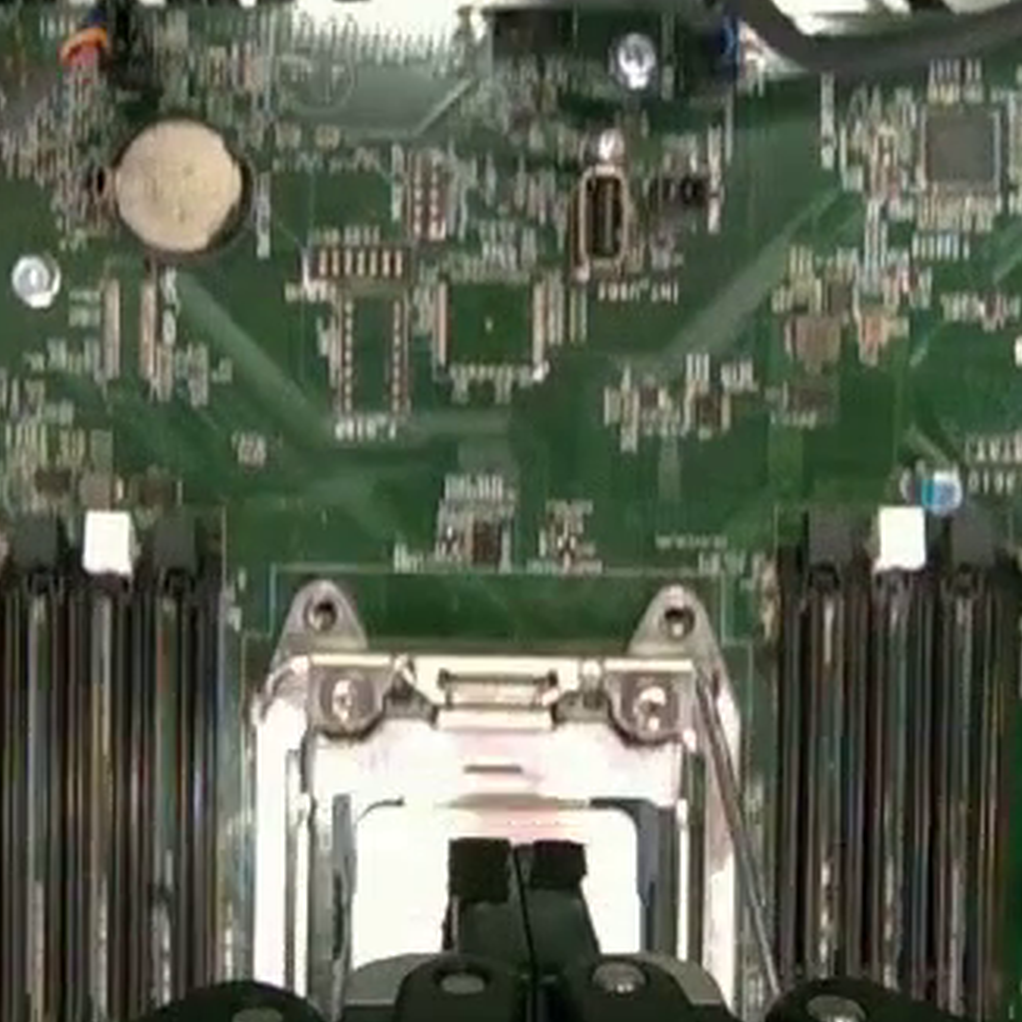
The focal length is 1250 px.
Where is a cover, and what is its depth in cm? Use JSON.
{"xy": [399, 716], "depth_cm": 19.1}
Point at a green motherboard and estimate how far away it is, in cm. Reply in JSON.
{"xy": [490, 368], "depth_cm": 19.6}
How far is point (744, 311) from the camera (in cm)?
19.6
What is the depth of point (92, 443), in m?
0.197
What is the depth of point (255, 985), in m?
0.108
